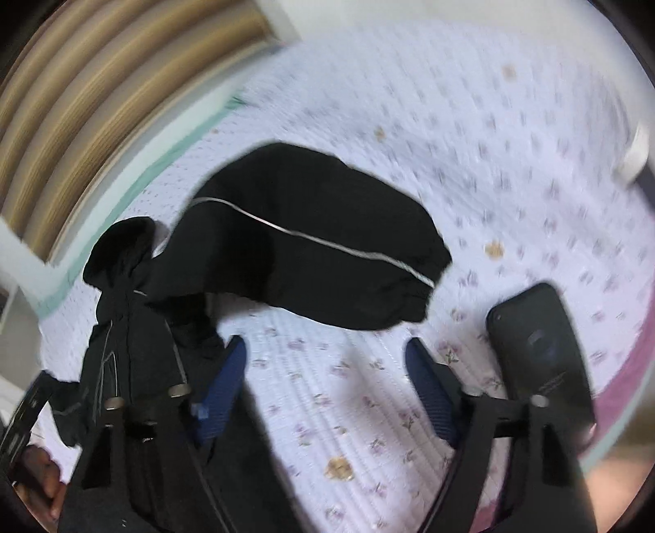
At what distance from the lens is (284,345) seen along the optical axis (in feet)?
0.795

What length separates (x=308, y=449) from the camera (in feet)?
0.582

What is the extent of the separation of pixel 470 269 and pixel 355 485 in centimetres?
20.3

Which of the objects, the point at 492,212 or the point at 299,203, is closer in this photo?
the point at 492,212

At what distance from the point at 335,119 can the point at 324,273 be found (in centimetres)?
29.7

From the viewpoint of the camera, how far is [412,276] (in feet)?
0.661

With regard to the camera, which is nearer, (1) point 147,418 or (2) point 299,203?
(1) point 147,418

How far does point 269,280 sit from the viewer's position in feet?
0.926

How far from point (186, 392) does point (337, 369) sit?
155mm

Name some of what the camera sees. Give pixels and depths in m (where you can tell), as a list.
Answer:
- hood [119, 254]: 0.519 m
- black phone [540, 357]
- sleeve [311, 242]: 0.256 m

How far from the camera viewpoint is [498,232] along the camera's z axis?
0.198m

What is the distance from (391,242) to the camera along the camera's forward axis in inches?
8.29

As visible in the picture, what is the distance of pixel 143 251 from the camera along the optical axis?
1.631ft

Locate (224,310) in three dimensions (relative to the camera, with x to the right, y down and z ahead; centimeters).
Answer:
(-12.4, 3.7, 29.7)

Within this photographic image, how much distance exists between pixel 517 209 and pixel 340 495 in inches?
11.50

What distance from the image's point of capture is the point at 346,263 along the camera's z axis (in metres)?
0.229

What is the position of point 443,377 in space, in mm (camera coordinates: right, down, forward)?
(42, 34, 79)

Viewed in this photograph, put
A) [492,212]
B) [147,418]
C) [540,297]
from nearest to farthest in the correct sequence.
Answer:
1. [147,418]
2. [540,297]
3. [492,212]
